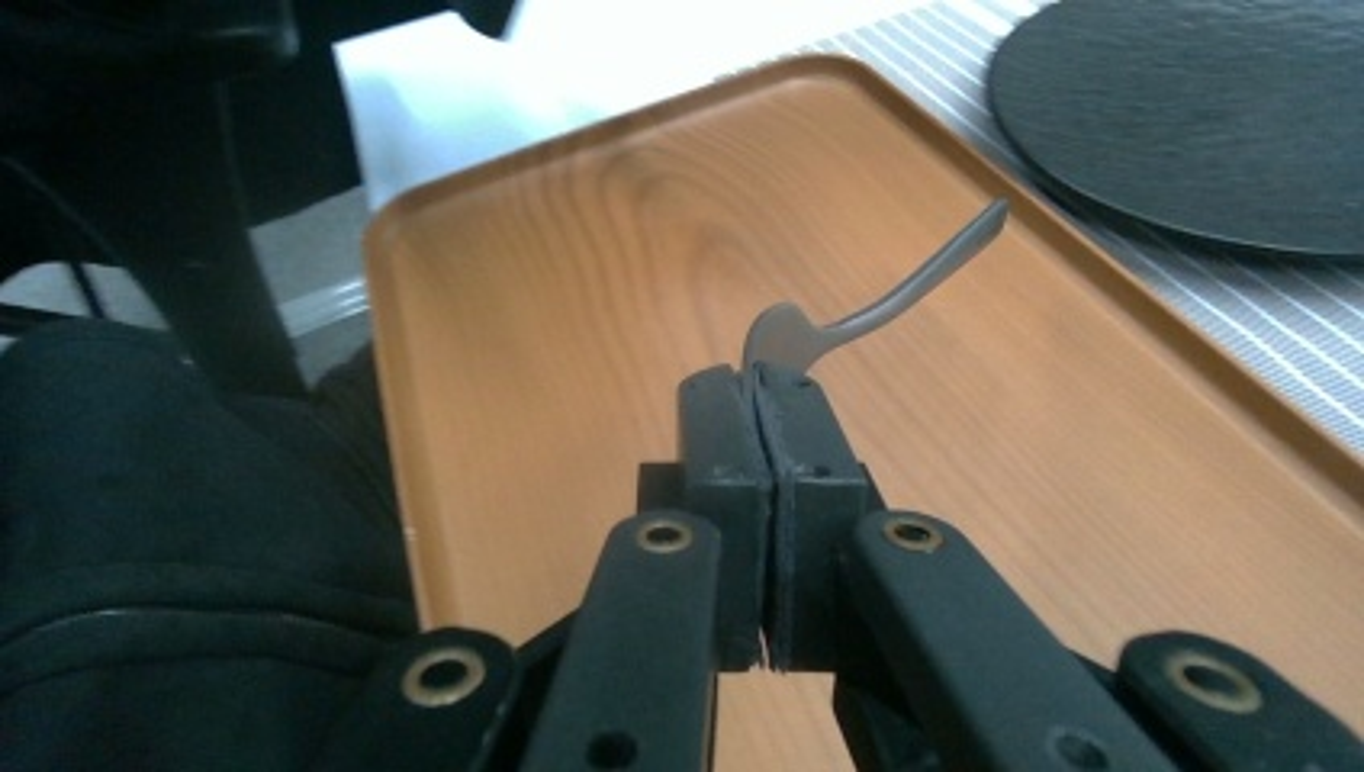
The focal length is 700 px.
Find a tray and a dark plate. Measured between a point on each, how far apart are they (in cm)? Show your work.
Tray: pixel (580, 265), depth ≈ 30.6 cm
Dark plate: pixel (1175, 104), depth ≈ 30.0 cm
Gap in the image plane ≈ 26.8 cm
Depth gap = 30.6 − 30.0 = 0.6 cm
Distance = √(gap in the image plane² + depth gap²) = √(26.8² + 0.6²) = 26.8 cm
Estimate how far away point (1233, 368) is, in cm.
21.9
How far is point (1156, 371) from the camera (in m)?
0.232
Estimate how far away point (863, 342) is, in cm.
25.8
